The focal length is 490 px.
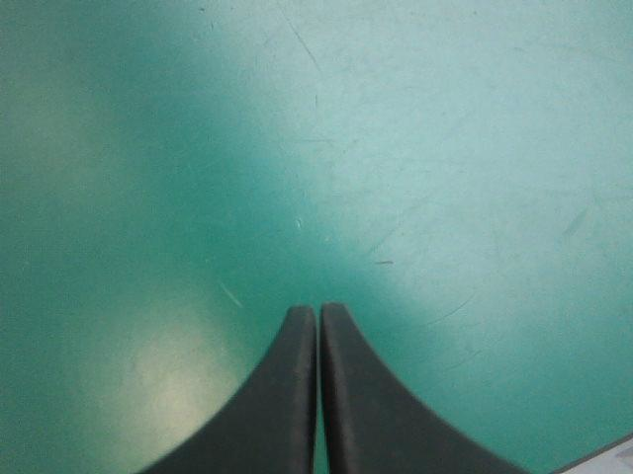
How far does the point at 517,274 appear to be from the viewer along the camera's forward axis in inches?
10.03

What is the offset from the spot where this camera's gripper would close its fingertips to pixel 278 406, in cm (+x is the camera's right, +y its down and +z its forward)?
(-0.7, -0.2, -4.6)

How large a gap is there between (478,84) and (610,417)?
0.18 m

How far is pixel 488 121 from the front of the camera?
264mm

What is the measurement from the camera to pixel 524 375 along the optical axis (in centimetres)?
24.9

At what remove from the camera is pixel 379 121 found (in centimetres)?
27.1

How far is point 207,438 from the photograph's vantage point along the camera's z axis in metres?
0.07

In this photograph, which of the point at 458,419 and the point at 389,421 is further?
the point at 458,419

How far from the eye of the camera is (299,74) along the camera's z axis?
0.914ft

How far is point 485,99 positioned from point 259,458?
0.25 m

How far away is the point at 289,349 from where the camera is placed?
0.09 meters

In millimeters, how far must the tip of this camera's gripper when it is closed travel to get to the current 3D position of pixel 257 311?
150

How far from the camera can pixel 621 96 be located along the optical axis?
259mm

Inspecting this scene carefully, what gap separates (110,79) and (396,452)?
28.4 centimetres

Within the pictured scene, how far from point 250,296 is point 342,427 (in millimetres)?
202

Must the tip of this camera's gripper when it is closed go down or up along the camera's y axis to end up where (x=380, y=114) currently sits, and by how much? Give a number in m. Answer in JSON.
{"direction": "up", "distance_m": 0.086}

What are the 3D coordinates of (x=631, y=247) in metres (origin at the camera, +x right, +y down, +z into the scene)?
(0.162, 0.018, 0.251)

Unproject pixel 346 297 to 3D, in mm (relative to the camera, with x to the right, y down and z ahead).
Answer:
(18, 46, 262)

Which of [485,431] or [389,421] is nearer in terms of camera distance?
[389,421]

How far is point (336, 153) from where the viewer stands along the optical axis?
10.68 inches

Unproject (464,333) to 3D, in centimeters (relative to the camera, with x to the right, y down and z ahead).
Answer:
(7.8, 6.2, 25.4)

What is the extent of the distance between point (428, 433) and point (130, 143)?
0.26 metres

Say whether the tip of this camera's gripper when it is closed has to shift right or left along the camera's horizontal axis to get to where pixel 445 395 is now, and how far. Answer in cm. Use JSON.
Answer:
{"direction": "right", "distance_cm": 6.6}

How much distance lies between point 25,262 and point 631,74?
1.139ft
